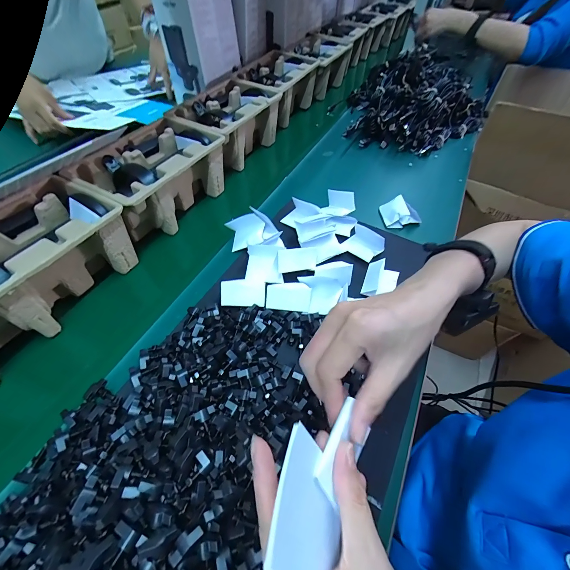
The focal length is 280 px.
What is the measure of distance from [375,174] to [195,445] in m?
0.642

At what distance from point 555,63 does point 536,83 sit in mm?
55

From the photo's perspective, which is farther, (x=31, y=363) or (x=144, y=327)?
(x=144, y=327)

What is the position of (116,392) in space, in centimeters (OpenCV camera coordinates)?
(-19.5, 12.4, 32.7)

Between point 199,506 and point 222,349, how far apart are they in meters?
0.147

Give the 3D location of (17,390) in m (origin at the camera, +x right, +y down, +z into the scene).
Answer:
(-0.361, 0.143, 0.382)

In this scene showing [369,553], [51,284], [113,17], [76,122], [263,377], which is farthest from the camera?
[113,17]

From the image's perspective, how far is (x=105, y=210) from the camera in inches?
15.24

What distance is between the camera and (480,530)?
0.216 metres

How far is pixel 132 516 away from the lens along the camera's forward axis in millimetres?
213

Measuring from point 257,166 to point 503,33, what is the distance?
34.44 inches

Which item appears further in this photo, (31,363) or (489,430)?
(31,363)

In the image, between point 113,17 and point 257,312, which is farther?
point 113,17

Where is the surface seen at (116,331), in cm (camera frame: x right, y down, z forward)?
(-27.8, 7.7, 46.5)

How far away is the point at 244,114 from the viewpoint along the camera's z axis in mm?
543

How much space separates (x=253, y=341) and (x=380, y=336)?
199 millimetres

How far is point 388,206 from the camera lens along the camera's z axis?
528mm

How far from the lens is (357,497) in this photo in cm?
16.2

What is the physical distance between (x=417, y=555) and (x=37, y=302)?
518mm

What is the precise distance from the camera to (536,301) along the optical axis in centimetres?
28.6

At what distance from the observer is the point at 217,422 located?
286 mm

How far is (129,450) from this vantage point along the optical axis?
0.258 metres

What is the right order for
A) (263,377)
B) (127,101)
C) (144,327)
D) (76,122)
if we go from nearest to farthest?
(263,377), (144,327), (76,122), (127,101)
